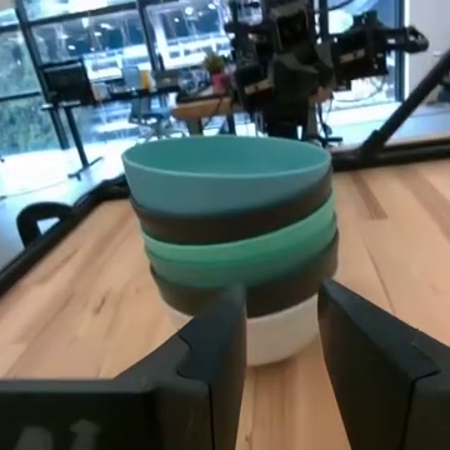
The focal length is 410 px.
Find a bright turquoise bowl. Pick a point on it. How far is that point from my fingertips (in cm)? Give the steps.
Where the fingertips would meet: pixel (280, 300), depth ≈ 11.0 cm
Bright turquoise bowl: pixel (198, 175), depth ≈ 22.8 cm
Ahead = object depth − fingertip depth = 22.8 − 11.0 = 11.8 cm
Right of the fingertips ≈ -3.5 cm
Down from the fingertips ≈ -4.9 cm
Straight-line distance = √(ahead² + right² + down²) = √(11.8² + (-3.5)² + (-4.9)²) = 13.2 cm
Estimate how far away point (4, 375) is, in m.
0.36
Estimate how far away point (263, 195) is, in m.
0.24
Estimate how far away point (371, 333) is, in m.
0.07
